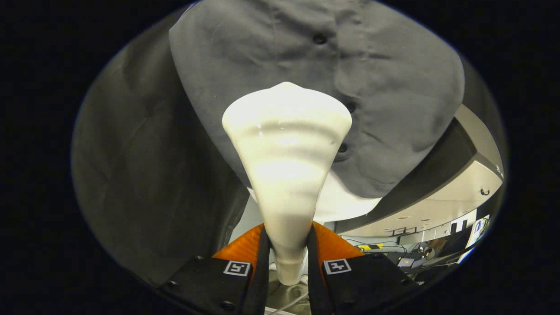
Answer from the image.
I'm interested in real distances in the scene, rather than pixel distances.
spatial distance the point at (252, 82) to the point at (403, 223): 69.5 cm
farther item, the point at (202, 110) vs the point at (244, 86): The point at (202, 110)
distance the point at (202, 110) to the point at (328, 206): 37.3 cm
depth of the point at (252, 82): 17.5 cm
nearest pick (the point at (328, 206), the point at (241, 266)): The point at (241, 266)
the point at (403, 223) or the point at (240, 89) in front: The point at (240, 89)
